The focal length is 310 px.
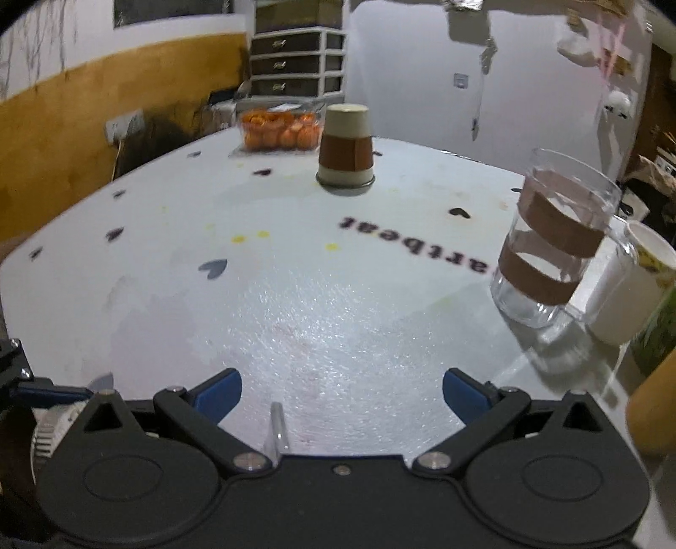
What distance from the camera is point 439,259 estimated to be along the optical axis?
0.960ft

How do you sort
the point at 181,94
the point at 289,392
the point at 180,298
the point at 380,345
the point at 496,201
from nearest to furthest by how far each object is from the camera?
the point at 289,392 < the point at 380,345 < the point at 180,298 < the point at 496,201 < the point at 181,94

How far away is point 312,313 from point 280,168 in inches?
12.31

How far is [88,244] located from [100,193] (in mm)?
213

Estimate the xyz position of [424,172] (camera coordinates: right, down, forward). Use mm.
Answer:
(123, -188, 455)

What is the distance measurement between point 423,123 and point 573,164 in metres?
1.045

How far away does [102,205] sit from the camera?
398 millimetres

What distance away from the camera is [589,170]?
177mm

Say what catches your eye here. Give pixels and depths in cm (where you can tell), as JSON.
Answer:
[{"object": "white mug", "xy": [629, 292]}, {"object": "upside-down brown-banded paper cup", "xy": [346, 147], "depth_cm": 37.0}, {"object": "tan cup", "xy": [655, 413]}]

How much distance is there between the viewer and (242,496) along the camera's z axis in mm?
46

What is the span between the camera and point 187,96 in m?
1.015

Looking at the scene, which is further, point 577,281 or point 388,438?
point 577,281

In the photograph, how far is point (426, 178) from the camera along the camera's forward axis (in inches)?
17.23

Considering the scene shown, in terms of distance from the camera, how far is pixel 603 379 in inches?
7.33

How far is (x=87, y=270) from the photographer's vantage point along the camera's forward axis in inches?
10.73

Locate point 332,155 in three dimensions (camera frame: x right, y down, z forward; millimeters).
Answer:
(-17, -179, 382)

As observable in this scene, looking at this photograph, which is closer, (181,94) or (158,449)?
(158,449)

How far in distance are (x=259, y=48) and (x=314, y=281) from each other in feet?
3.892
